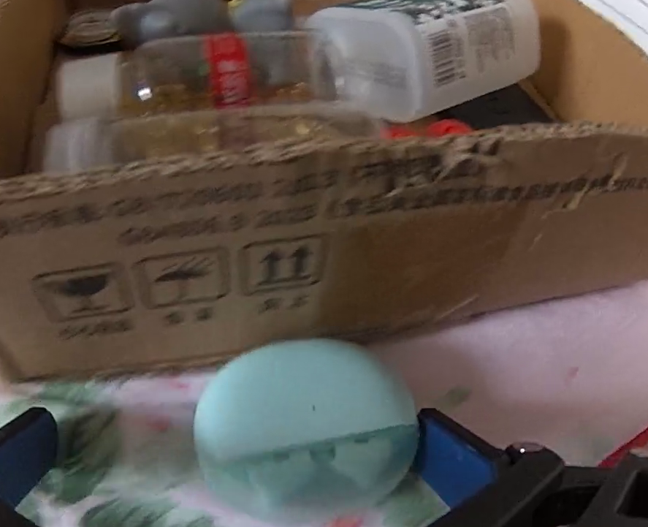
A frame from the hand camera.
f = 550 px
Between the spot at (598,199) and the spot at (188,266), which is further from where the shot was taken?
the spot at (598,199)
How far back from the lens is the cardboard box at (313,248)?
~13.0 centimetres
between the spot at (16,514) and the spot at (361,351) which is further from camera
the spot at (361,351)
